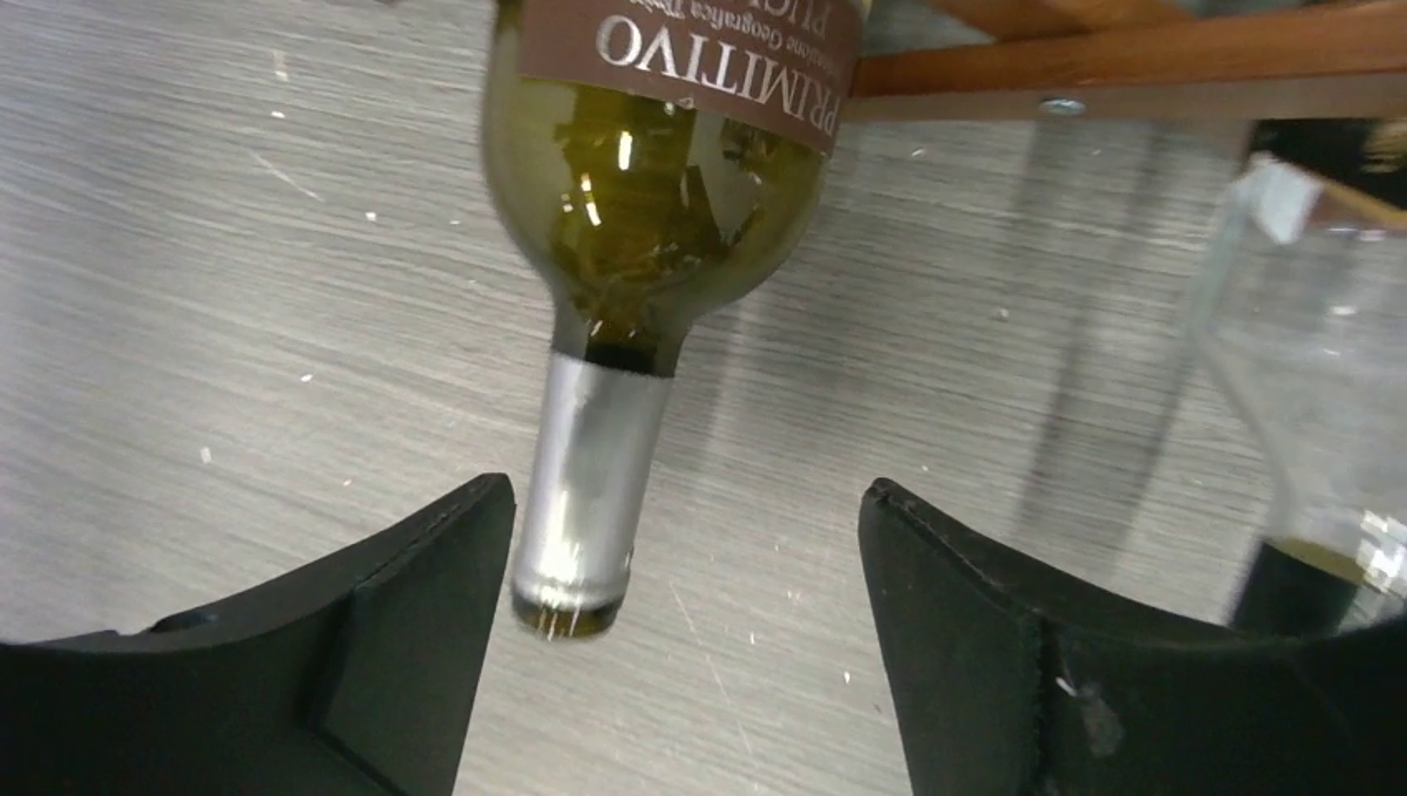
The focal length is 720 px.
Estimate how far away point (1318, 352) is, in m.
0.12
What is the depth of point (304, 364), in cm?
28.9
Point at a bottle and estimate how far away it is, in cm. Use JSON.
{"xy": [661, 100], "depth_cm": 12.4}
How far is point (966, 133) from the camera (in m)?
0.21
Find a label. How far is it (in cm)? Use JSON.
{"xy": [745, 58], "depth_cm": 12.2}
